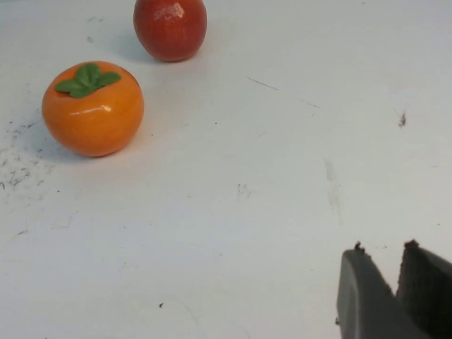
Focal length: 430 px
Question: The orange persimmon width?
[A] 2.6 centimetres
[B] 8.1 centimetres
[C] 4.6 centimetres
Answer: [B]

